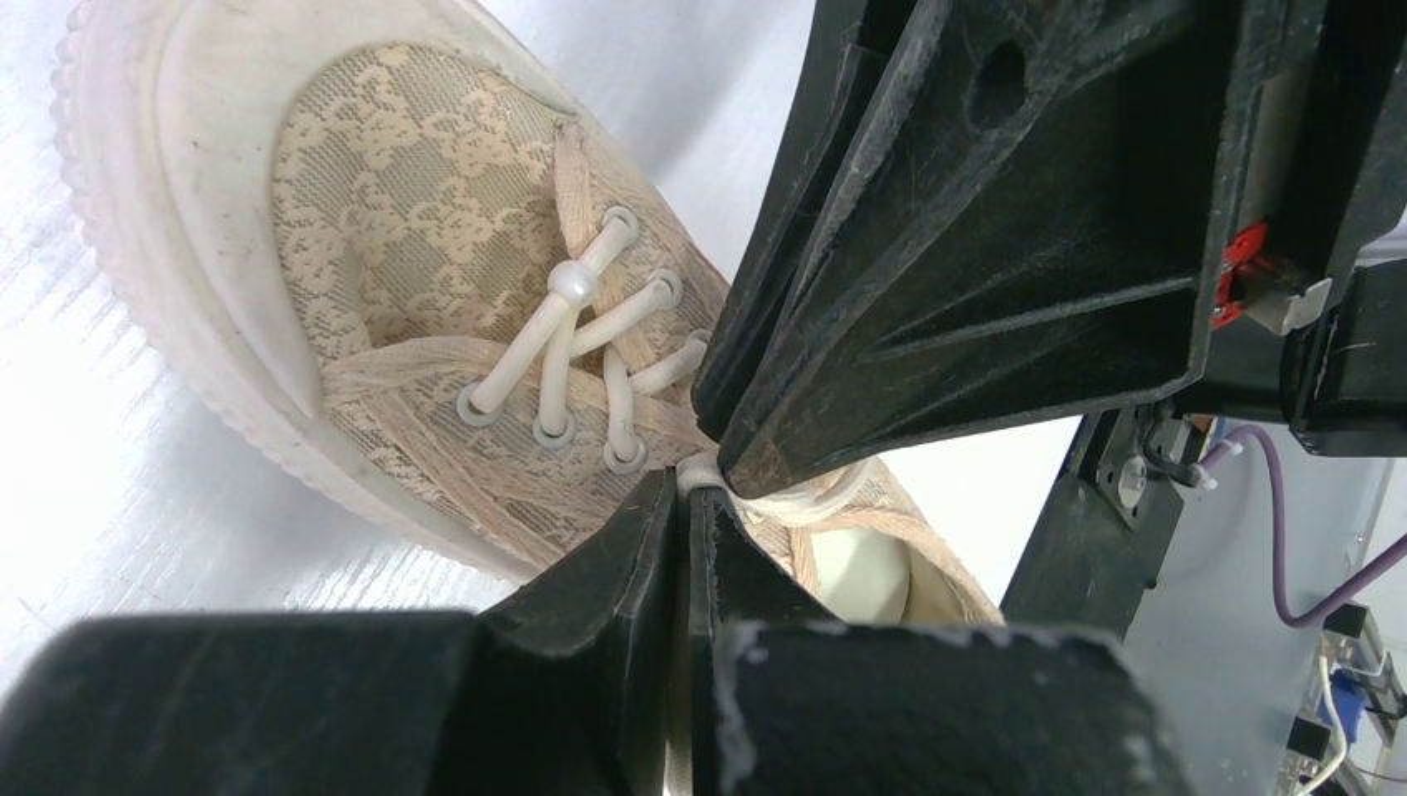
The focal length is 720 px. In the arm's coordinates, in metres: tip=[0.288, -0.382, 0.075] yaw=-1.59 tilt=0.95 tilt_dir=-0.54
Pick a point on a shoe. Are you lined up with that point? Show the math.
Shoe: at (412, 274)
Going straight down, the gripper lands at: (564, 444)
Error right in the image: about -0.047 m
Error up in the image: about 0.043 m
Image right, in the arm's axes = (cos(yaw), sin(yaw)) = (cos(-1.59), sin(-1.59)) = (-0.019, -1.000)
Image up, in the arm's axes = (-sin(yaw), cos(yaw)) = (1.000, -0.019)
Move = error right * image right + error up * image up = -0.047 * (-0.019, -1.000) + 0.043 * (1.000, -0.019) = (0.044, 0.046) m
New position = tip + move = (0.288, -0.382) + (0.044, 0.046) = (0.332, -0.336) m
Length of the move = sqrt(0.044^2 + 0.046^2) = 0.064 m
Lined up (within 0.02 m)? 0.064 >= 0.02, so no
